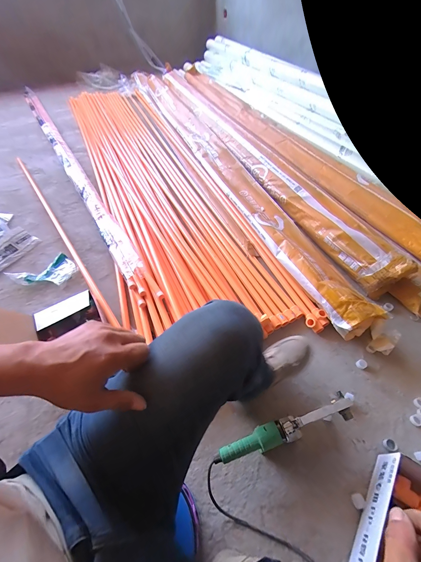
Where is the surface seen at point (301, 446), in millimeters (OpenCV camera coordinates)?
(249, 452, 682)

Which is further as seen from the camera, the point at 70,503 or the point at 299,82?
the point at 299,82

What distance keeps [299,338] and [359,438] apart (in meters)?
0.307

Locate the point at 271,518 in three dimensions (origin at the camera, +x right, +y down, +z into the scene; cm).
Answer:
(14.8, 57.3, 60.1)

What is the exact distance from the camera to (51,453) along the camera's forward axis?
35.2 centimetres

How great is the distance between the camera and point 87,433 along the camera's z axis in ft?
1.137

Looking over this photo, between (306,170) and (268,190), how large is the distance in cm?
25.8

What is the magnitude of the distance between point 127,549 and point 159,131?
2.222 meters

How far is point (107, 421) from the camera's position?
1.110ft

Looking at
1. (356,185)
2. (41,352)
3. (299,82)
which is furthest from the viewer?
(299,82)

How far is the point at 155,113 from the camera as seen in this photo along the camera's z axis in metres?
2.248

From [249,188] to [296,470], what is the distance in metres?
1.260

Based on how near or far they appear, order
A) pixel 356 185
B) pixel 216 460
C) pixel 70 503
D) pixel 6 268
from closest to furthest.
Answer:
pixel 70 503
pixel 216 460
pixel 6 268
pixel 356 185

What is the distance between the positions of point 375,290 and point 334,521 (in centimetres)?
73.2

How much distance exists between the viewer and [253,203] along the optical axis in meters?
1.301

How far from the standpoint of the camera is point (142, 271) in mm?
1007

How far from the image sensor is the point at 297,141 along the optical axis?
163.1cm

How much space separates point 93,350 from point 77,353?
0.059 feet

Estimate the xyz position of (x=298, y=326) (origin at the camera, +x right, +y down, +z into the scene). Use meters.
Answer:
(0.323, 0.168, 0.915)

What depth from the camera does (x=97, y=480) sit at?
327 mm

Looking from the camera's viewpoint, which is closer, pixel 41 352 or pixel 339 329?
pixel 41 352

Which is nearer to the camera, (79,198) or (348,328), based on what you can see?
(348,328)

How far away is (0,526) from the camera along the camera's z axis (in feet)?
0.739
